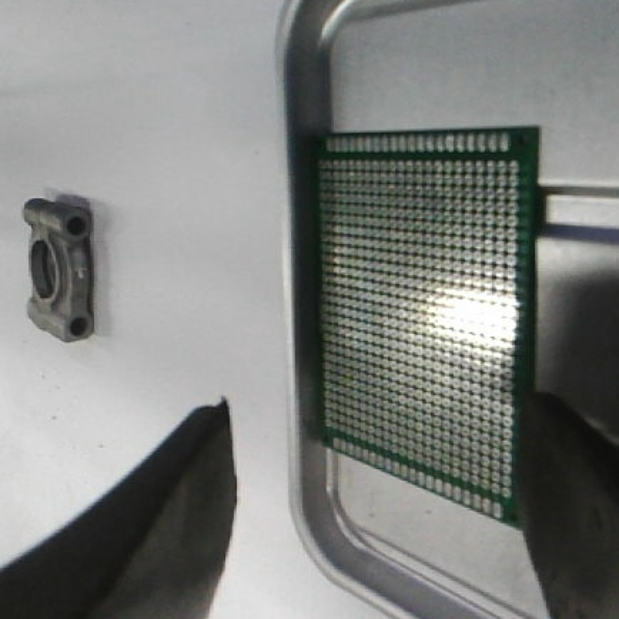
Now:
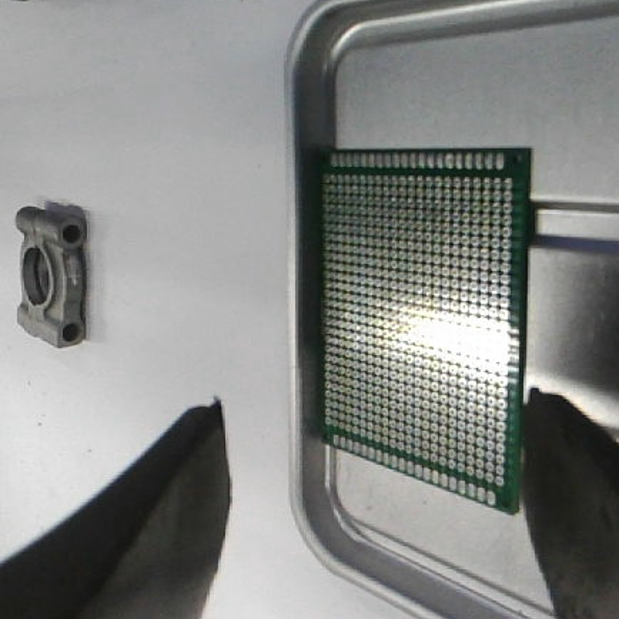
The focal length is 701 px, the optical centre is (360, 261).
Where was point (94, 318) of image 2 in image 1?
[102, 312]
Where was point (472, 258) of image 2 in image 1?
[475, 250]
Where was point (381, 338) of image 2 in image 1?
[381, 336]
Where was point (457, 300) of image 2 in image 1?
[459, 296]
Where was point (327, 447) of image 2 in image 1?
[328, 450]
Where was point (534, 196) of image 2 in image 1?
[542, 180]
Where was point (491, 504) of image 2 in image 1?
[497, 516]
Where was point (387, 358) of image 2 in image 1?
[387, 358]
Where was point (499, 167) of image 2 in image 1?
[504, 149]
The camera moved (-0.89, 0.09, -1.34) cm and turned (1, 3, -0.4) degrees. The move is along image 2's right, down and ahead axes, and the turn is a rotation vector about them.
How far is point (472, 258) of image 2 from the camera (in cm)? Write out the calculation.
In image 1: (475, 250)
Lens distortion: small
Without the rotation = (475, 250) rotated by (-1, -3, 0.4) degrees = (438, 263)
Disparity in x = 438 - 472 = -34 px
Pixels from centre = 438 - 360 = 78 px
Depth = (focal length × move right - pixels from centre × move ahead) / disparity = (701 × (-0.89) - 78 × (-1.34)) / (-34) = (-623.89 - (-104.52)) / (-34) = -519.37 / (-34) = 15.3 cm
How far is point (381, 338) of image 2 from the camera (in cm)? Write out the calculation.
In image 1: (381, 336)
Lens distortion: small
Without the rotation = (381, 336) rotated by (-1, -3, 0.4) degrees = (344, 348)
Disparity in x = 344 - 381 = -37 px
Pixels from centre = 344 - 360 = -16 px
Depth = (focal length × move right - pixels from centre × move ahead) / disparity = (701 × (-0.89) - (-16) × (-1.34)) / (-37) = (-623.89 - 21.44) / (-37) = -645.33 / (-37) = 17.4 cm
